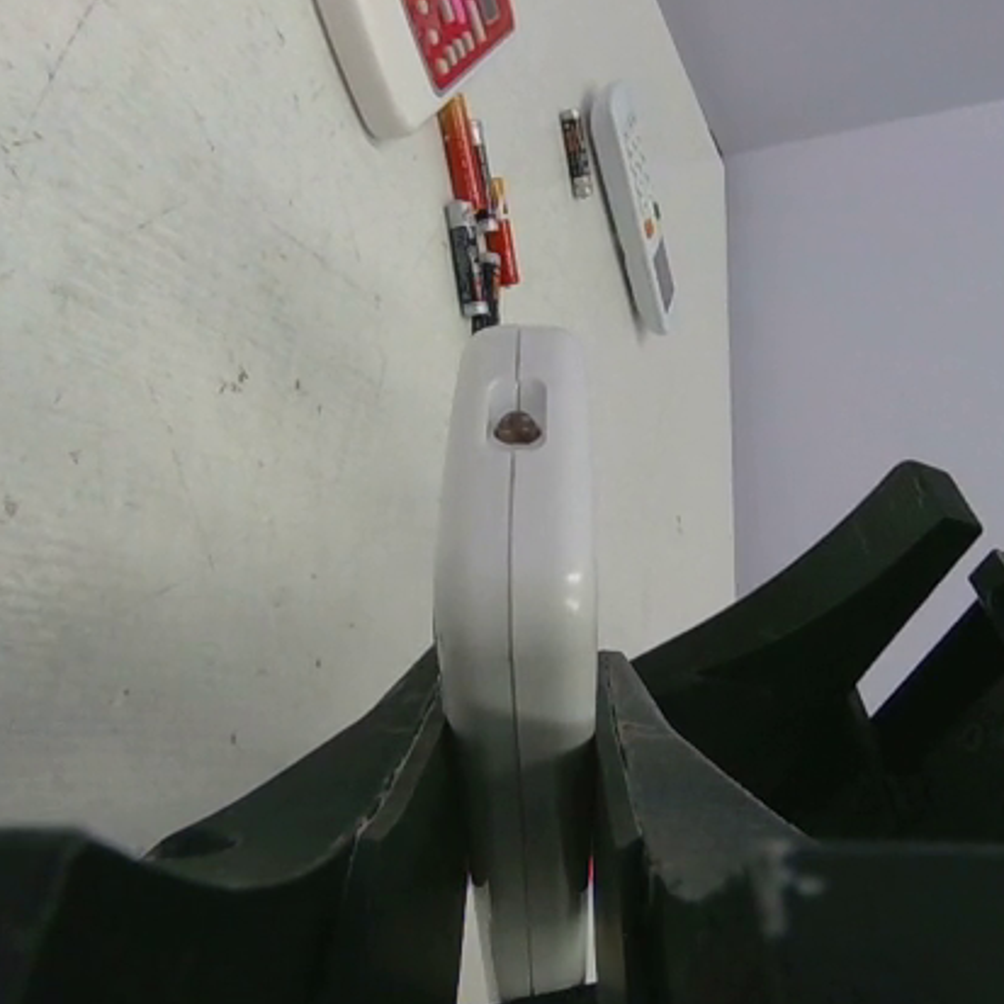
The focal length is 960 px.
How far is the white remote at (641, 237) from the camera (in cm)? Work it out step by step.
Actual size ≈ 14.3 cm
Edges: (604, 88), (665, 331)
Apparent size = √((665 - 604)² + (331 - 88)²) = 251 px
Distance = focal length × actual size / apparent size = 960 × 14.3 / 251 = 54.7 cm
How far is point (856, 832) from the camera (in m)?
0.188
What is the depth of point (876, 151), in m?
0.882
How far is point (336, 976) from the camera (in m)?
0.065
